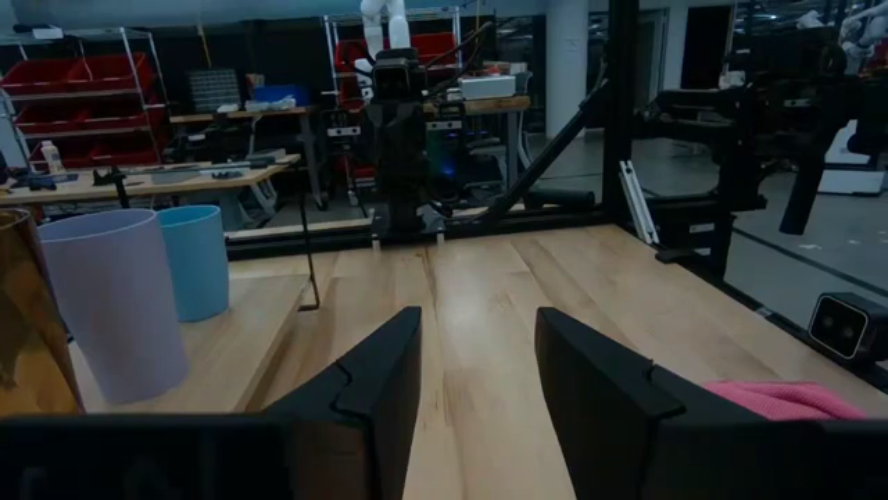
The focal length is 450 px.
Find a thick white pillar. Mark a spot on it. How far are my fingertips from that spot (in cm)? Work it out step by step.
Where the fingertips would meet: at (488, 332), depth ~ 11.0 cm
Thick white pillar: at (572, 71), depth ~ 459.0 cm
Ahead = object depth - fingertip depth = 459.0 - 11.0 = 448.0 cm
Right of the fingertips ~ 127.6 cm
Down from the fingertips ~ -189.3 cm
Straight-line distance = sqrt(ahead**2 + right**2 + down**2) = sqrt(448.0**2 + 127.6**2 + (-189.3)**2) = 502.8 cm
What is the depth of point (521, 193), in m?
0.79
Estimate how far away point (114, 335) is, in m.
0.32
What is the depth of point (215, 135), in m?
2.58
